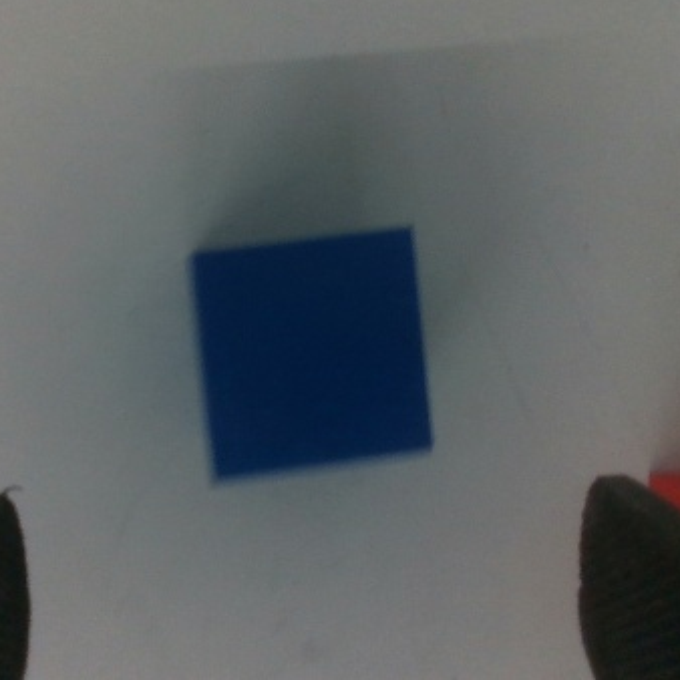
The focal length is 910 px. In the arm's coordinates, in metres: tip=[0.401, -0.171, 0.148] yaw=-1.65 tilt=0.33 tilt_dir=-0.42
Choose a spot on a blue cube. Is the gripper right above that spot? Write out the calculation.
Blue cube: at (308, 351)
Where the gripper would land: (256, 428)
Offset right in the image ≈ 0.013 m
Offset up in the image ≈ 0.016 m
Image right, in the arm's axes = (cos(yaw), sin(yaw)) = (cos(-1.65), sin(-1.65)) = (-0.079, -0.997)
Image up, in the arm's axes = (-sin(yaw), cos(yaw)) = (0.997, -0.079)
Move = offset right · image right + offset up · image up = 0.013 · (-0.079, -0.997) + 0.016 · (0.997, -0.079) = (0.015, -0.014) m
Target = tip + move = (0.401, -0.171) + (0.015, -0.014) = (0.416, -0.185) m
Length of the move = √(0.015² + (-0.014)²) = 0.021 m
Lined up (within 0.02 m)? 0.021 ≥ 0.02, so no
